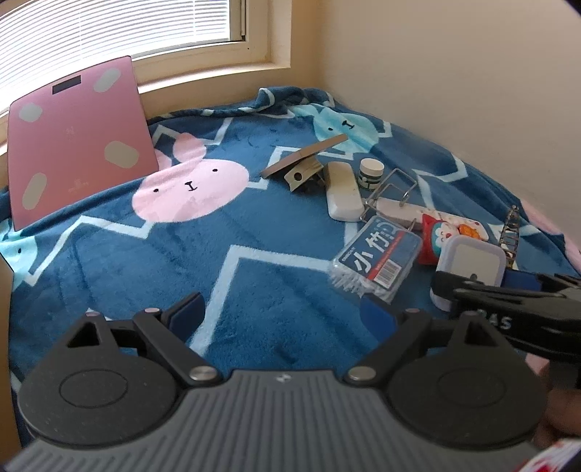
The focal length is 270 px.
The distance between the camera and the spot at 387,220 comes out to 24.2 cm.
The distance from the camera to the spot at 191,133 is 42.3 cm.
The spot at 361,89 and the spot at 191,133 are 33.8 cm apart.
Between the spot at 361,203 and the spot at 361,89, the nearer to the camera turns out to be the spot at 361,203.
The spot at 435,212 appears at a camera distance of 27.9 cm.
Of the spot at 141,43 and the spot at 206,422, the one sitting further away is the spot at 141,43.
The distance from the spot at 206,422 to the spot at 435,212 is 31.0 cm.
